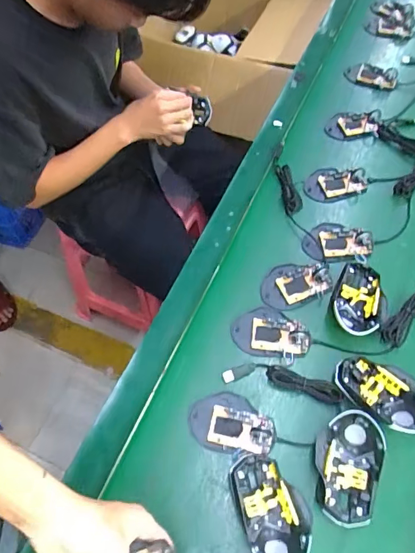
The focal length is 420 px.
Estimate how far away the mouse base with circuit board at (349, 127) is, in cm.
81.4
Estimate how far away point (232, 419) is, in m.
0.536
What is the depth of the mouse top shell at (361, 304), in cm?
61.7
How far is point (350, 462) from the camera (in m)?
0.485
